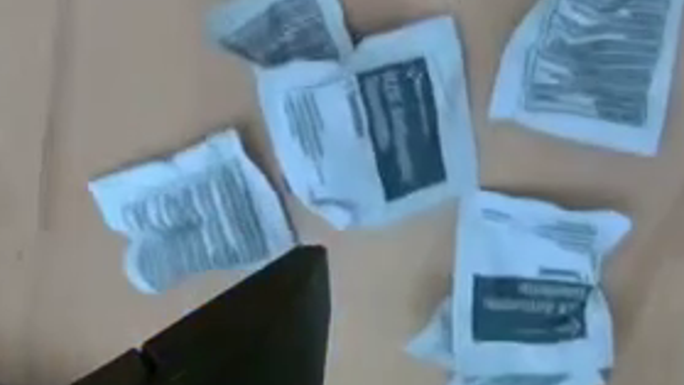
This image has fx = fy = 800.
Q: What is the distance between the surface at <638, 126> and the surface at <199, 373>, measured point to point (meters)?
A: about 0.166 meters
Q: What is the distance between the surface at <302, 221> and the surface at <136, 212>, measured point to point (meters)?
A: about 0.049 meters
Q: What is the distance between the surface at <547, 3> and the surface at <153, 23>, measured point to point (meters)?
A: about 0.107 meters
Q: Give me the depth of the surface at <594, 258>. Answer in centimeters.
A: about 22.4 centimeters
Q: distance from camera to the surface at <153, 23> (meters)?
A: about 0.222 meters
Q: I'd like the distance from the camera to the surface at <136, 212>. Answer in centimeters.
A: about 24.4 centimeters
